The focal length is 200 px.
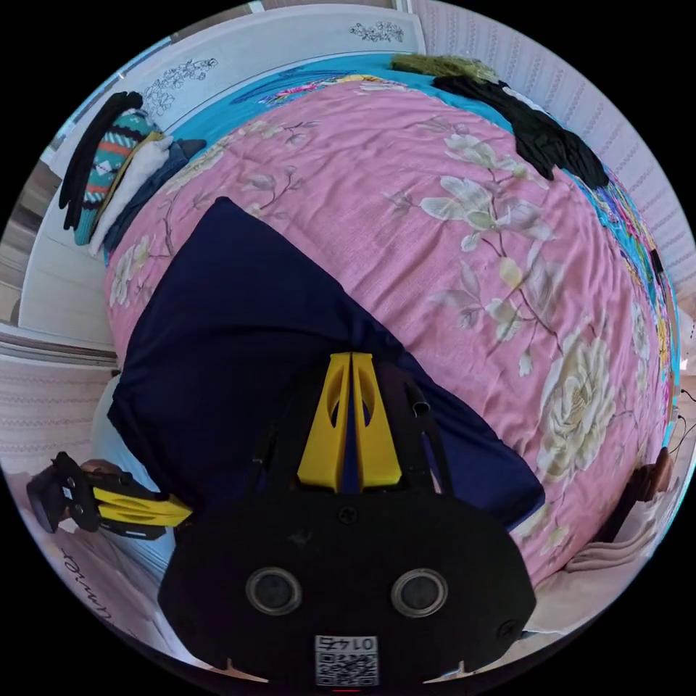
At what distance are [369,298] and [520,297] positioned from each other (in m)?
0.175

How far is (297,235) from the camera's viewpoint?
18.8cm

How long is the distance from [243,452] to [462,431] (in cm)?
20.8

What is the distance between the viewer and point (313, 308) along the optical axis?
0.176 meters

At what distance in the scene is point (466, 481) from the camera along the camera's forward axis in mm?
154

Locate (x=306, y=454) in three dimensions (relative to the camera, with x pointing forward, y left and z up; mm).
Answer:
(66, 15, -34)

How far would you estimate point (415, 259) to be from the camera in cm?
18.2

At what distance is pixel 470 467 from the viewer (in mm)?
156

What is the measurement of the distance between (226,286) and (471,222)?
0.280 meters

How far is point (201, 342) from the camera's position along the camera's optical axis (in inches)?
7.09

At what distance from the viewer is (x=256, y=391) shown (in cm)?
17.5

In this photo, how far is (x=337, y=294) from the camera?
0.175 m

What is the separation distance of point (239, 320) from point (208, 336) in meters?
0.042

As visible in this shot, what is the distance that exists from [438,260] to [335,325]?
123 millimetres

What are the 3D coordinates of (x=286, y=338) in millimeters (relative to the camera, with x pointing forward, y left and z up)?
(176, 56, 16)

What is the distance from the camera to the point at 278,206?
0.193 metres

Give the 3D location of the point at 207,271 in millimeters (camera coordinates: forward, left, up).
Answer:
(181, 156, 93)

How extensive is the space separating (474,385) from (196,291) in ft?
0.999
